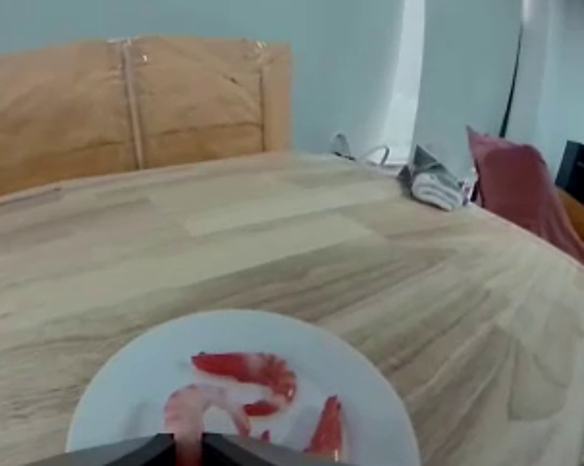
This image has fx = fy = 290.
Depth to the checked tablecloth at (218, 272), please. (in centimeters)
I can't find the checked tablecloth in this picture.
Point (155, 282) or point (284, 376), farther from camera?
Point (155, 282).
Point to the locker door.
The camera can't see the locker door from here.
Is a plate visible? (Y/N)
Y.
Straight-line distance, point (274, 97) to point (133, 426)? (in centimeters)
79.9 centimetres.
